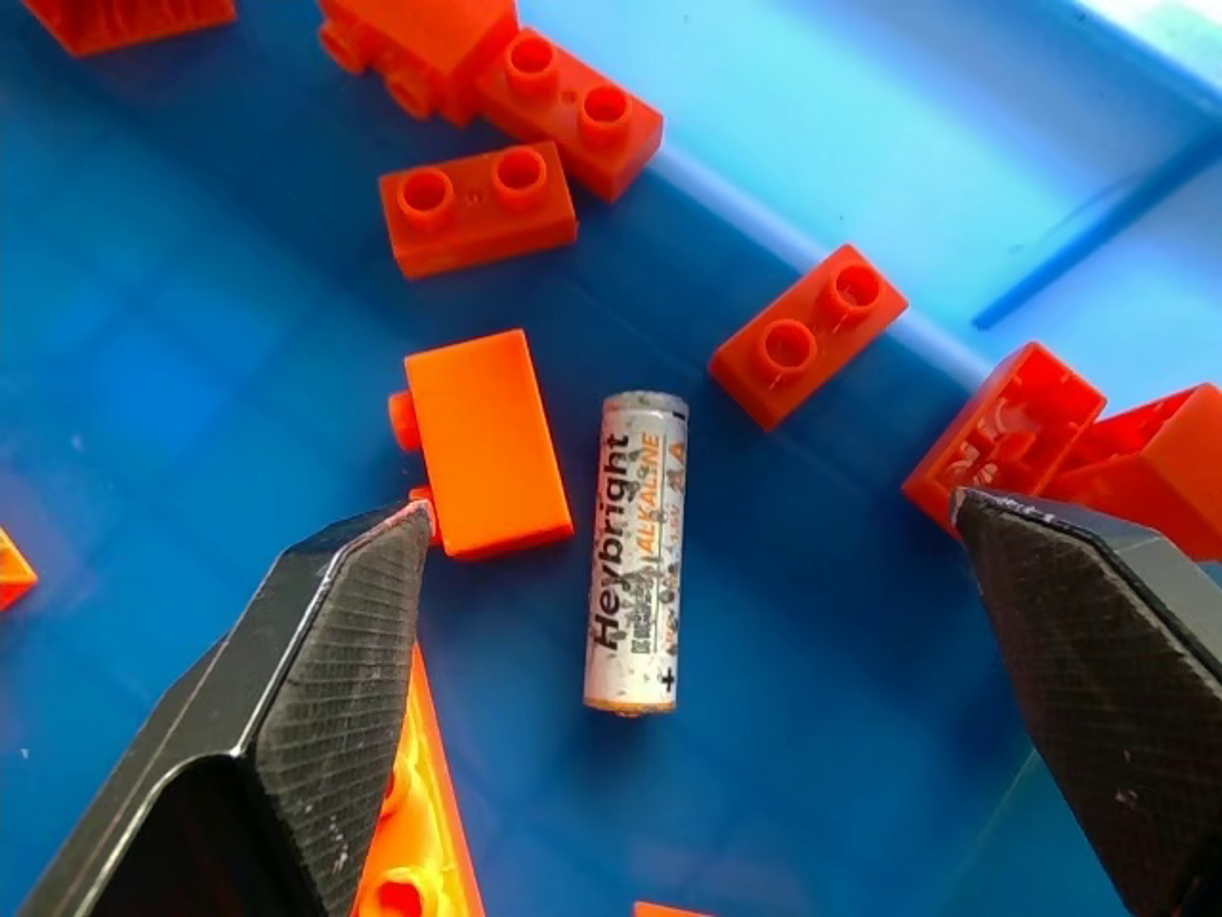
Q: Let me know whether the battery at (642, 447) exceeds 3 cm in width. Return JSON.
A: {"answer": false}
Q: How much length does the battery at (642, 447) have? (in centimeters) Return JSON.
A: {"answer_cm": 4.9}
